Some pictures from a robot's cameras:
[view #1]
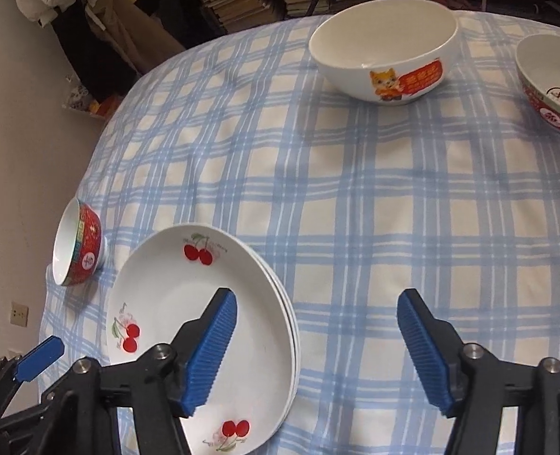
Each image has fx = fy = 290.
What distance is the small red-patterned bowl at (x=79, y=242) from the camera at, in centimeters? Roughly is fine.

Approx. 27 cm

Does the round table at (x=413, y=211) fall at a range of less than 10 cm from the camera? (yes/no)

No

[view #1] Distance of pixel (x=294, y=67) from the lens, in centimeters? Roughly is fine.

Approx. 29 cm

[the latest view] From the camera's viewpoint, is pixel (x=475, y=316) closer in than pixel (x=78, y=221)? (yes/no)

Yes

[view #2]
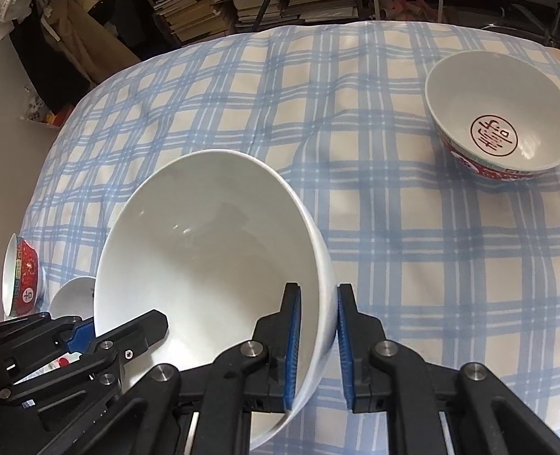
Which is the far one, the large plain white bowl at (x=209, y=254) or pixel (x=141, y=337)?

The large plain white bowl at (x=209, y=254)

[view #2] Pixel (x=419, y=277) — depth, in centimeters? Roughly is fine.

Approx. 17 cm

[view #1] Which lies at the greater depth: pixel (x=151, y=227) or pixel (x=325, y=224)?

Pixel (x=151, y=227)

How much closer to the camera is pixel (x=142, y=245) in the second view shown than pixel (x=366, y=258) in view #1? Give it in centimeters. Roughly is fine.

3 cm

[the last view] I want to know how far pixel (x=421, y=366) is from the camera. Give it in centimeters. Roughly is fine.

Approx. 7 cm

